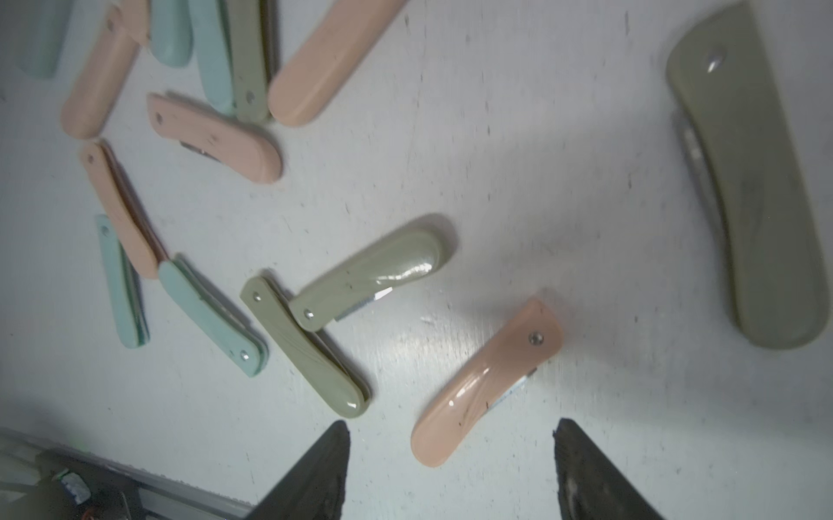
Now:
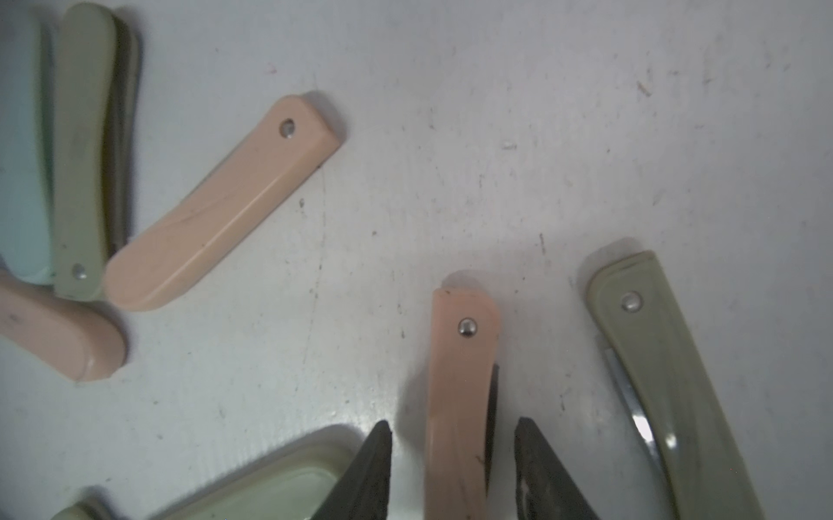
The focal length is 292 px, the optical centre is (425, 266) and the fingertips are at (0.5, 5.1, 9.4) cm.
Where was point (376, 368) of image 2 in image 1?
[465, 162]
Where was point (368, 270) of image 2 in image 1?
[460, 75]
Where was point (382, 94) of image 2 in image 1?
out of view
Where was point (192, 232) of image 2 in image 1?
[326, 55]
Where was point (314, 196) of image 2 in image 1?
[417, 12]
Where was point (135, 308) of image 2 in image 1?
[288, 123]
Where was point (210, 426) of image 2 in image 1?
[340, 221]
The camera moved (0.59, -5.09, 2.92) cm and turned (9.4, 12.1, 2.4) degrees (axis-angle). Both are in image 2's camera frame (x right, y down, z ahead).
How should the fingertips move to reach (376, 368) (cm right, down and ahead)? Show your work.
Same point in image 1: (465, 162)
Lens distortion: small, but non-square pixels can throw off triangulation
Estimated depth ~ 9.9 cm
Right of the camera ~ -1.7 cm
Down from the camera ~ 3.2 cm
Offset = (right, down, depth) - fingertips = (-1.7, 3.2, 9.9) - (0.5, 5.1, 9.4) = (-2.2, -1.9, 0.5) cm
Is that point where the fingertips would close? maybe
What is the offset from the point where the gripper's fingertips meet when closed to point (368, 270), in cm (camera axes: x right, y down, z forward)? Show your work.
Same point in image 1: (460, 75)
Lens distortion: small, but non-square pixels can throw off triangulation
Estimated depth ~ 10.1 cm
Right of the camera = (x - centre x) * depth / focal length = (368 - 425) * 10.1 / 292 = -2.0 cm
Down from the camera = (y - centre y) * depth / focal length = (270 - 266) * 10.1 / 292 = 0.1 cm
Offset = (right, down, depth) - fingertips = (-2.0, 0.1, 10.1) - (0.5, 5.1, 9.4) = (-2.5, -5.0, 0.7) cm
Is that point where the fingertips would close? no
